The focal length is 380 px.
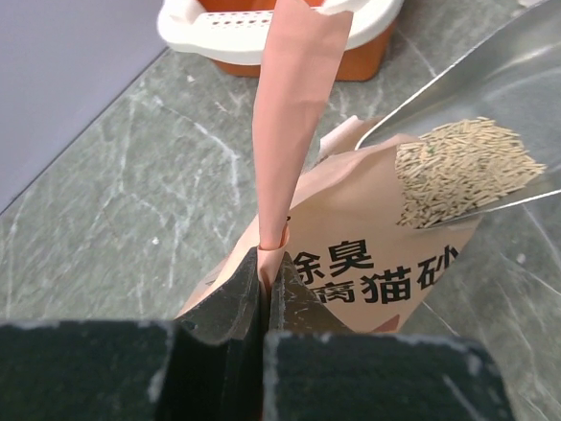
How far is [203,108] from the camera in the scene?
20.92 inches

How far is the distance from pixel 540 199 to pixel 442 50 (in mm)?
199

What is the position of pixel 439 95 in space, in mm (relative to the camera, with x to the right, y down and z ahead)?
(83, -60, 192)

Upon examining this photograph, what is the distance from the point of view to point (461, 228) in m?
0.188

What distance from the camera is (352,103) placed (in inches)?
17.18

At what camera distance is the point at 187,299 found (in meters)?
0.427

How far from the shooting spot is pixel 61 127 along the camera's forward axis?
625 millimetres

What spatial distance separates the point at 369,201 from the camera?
0.168m

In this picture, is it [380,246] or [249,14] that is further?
[249,14]

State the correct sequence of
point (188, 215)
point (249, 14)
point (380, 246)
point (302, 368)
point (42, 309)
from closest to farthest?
point (302, 368) → point (380, 246) → point (249, 14) → point (188, 215) → point (42, 309)

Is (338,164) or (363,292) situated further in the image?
(363,292)

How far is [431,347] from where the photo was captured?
32 mm

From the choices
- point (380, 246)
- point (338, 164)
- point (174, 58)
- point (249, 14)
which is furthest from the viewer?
point (174, 58)

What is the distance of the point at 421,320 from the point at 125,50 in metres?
0.589

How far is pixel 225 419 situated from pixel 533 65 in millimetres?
210

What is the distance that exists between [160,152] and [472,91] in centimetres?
43.3

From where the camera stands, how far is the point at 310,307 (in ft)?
0.286

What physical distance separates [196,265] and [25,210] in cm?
36.1

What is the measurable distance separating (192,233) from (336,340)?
44.1 centimetres

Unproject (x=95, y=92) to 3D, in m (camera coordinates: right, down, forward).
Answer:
(-0.305, -0.194, 0.622)

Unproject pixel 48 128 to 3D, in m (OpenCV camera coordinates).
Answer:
(-0.378, -0.134, 0.615)

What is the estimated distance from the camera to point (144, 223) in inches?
19.49
